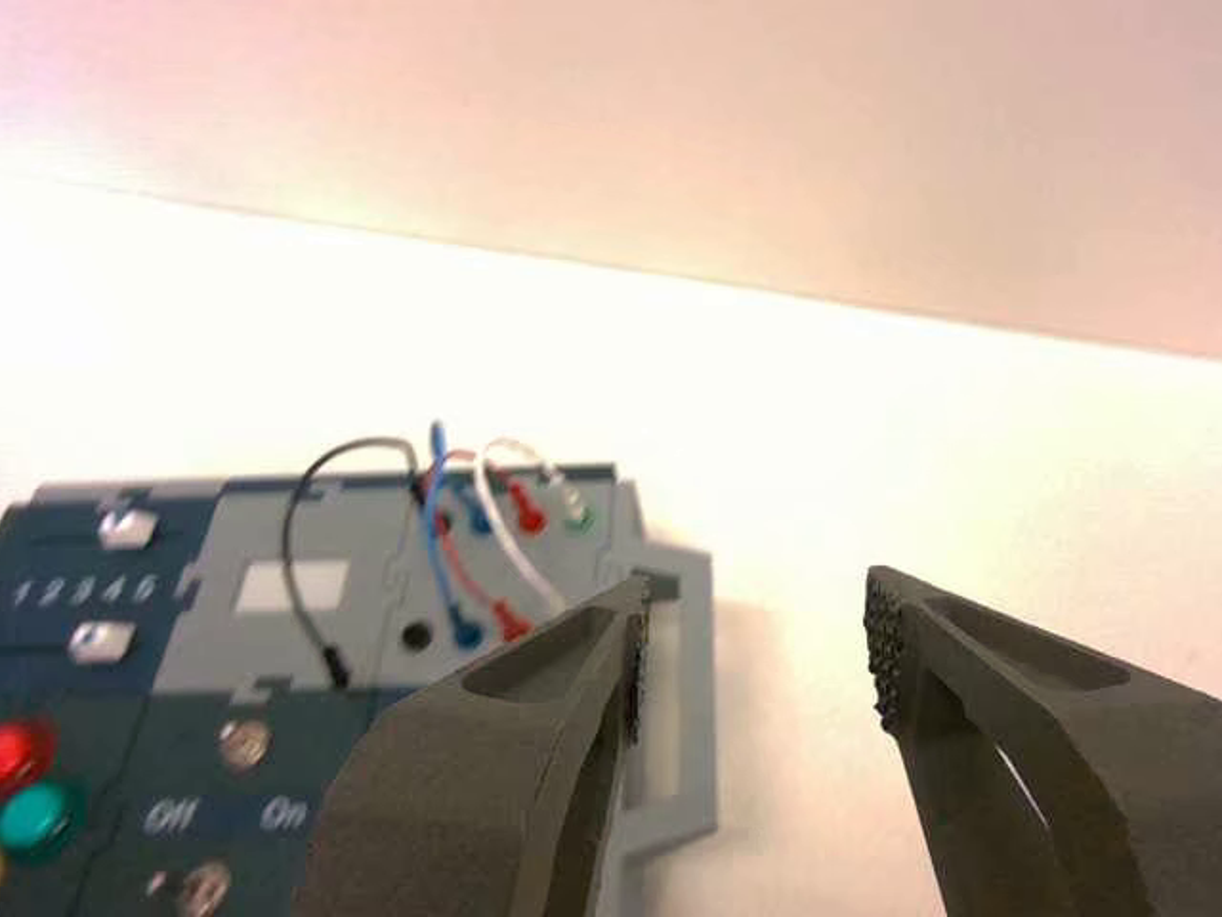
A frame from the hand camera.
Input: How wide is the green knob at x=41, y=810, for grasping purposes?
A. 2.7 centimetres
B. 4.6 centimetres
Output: A
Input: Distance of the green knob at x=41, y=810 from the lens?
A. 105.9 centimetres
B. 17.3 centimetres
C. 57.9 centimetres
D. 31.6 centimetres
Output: D
